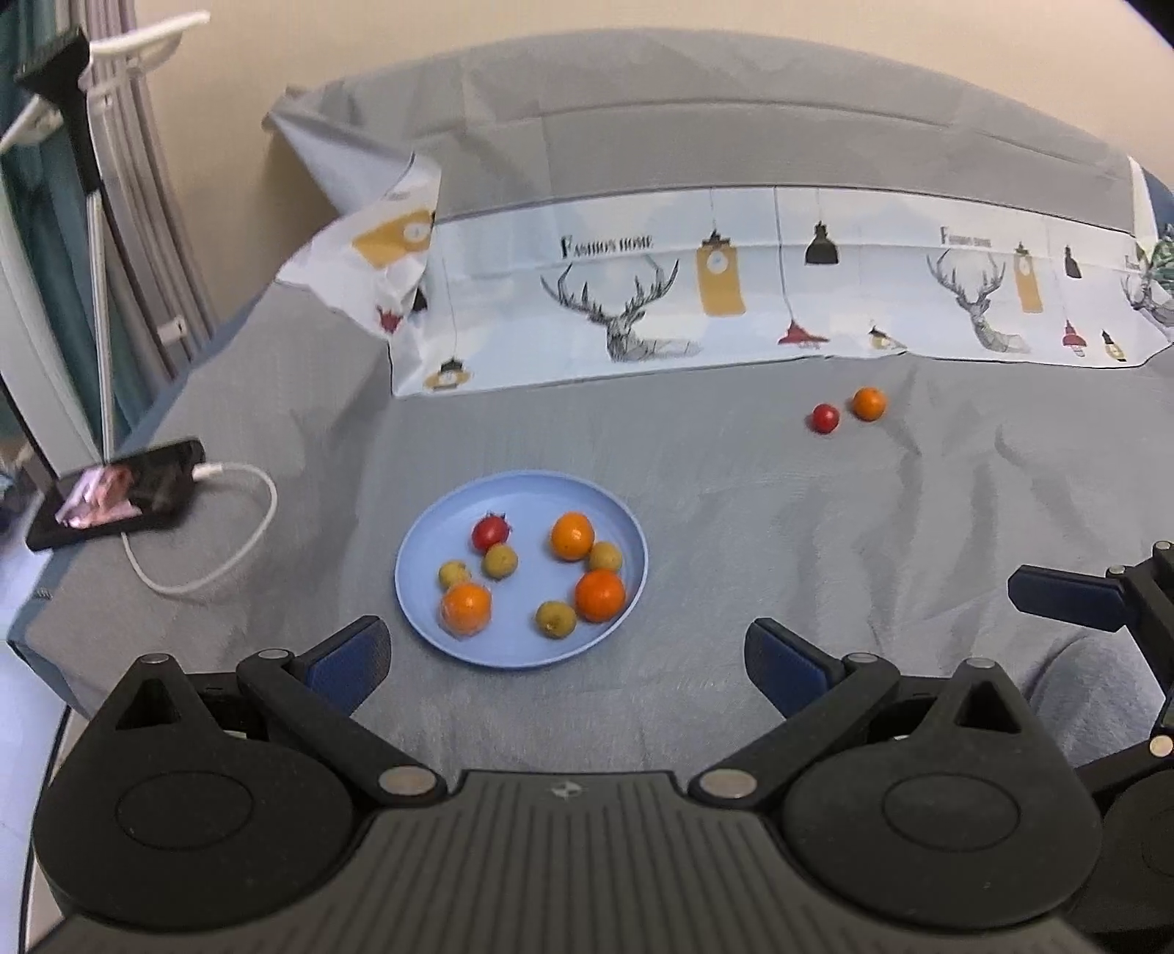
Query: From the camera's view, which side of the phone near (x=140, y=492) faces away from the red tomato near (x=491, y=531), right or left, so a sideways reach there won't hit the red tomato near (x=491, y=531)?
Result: left
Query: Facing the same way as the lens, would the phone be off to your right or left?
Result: left
